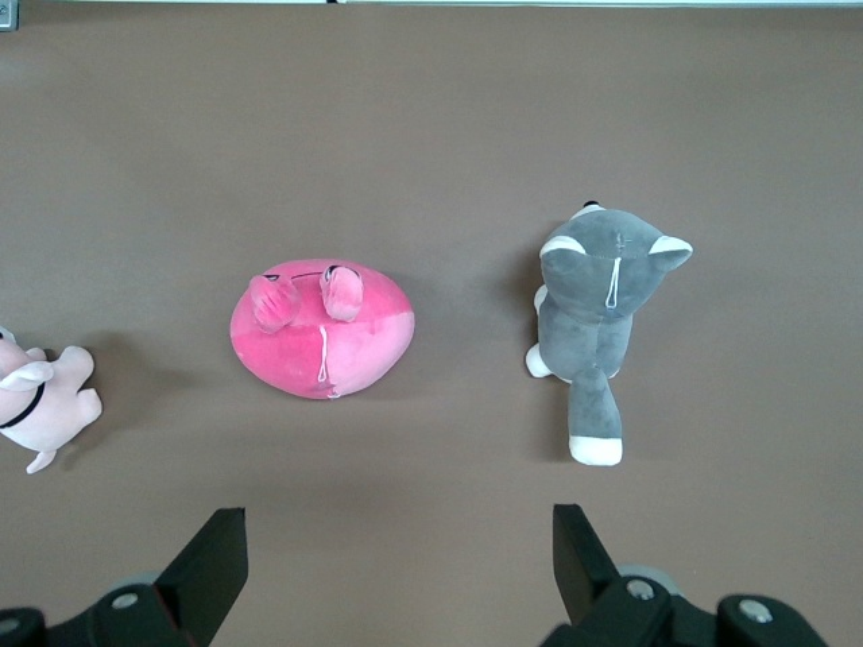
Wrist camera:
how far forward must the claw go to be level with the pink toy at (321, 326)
32.3cm
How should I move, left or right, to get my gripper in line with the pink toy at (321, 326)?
left
